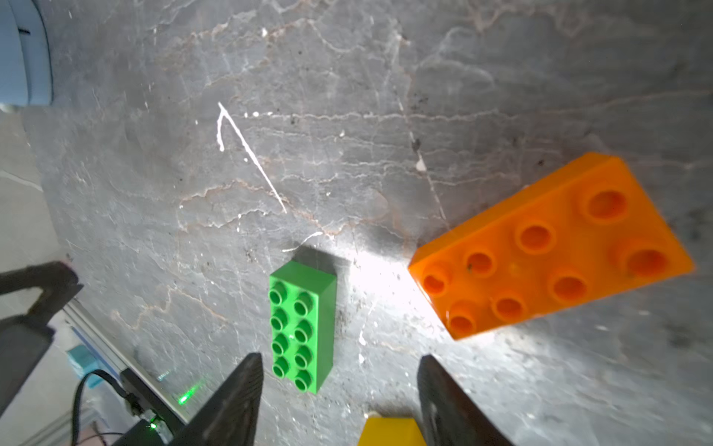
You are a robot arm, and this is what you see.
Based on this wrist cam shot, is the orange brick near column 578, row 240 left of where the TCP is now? nope
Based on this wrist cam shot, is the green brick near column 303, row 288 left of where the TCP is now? yep
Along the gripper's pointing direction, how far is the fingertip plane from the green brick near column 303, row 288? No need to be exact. approx. 4 centimetres
